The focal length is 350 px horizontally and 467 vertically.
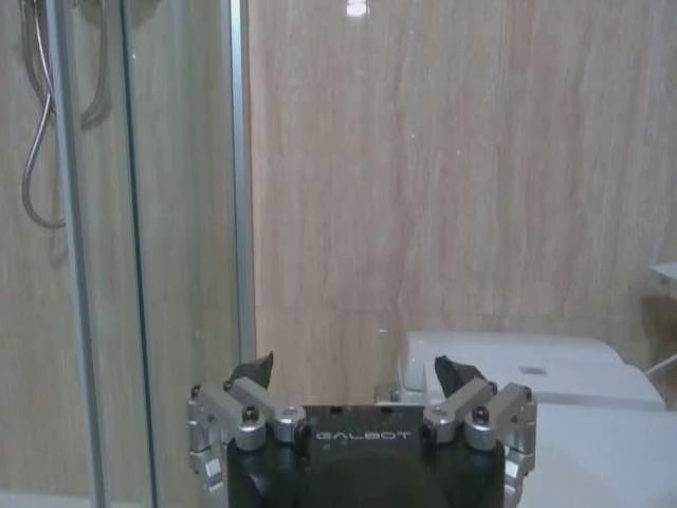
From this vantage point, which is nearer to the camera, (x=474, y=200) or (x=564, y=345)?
(x=564, y=345)

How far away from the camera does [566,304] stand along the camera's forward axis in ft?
2.72

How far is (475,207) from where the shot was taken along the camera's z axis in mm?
816

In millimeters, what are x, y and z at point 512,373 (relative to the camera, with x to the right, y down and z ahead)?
(303, 152, 609)

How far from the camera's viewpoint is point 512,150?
0.79 metres

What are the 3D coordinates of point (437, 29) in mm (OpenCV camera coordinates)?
(215, -393, 773)

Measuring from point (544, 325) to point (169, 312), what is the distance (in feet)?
3.05

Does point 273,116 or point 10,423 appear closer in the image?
point 273,116

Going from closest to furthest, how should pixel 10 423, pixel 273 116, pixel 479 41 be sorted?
pixel 479 41, pixel 273 116, pixel 10 423

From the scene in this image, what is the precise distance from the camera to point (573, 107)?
0.77 metres

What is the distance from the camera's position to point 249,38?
2.673 feet

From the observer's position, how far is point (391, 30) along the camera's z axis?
78.2 centimetres

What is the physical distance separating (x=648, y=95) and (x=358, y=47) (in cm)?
66.4

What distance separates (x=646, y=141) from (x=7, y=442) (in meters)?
1.76

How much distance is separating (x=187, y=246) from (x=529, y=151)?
845 millimetres

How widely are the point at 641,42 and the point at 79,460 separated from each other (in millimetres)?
1629

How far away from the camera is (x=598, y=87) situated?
0.76 metres

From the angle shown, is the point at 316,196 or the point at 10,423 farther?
the point at 10,423

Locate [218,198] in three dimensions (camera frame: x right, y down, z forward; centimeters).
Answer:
(-30.2, -11.1, 82.9)

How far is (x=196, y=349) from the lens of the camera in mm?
834

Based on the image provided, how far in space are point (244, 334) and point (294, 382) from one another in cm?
16.0

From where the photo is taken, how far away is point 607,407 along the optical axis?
22.08 inches

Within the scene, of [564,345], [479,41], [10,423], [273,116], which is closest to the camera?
[564,345]
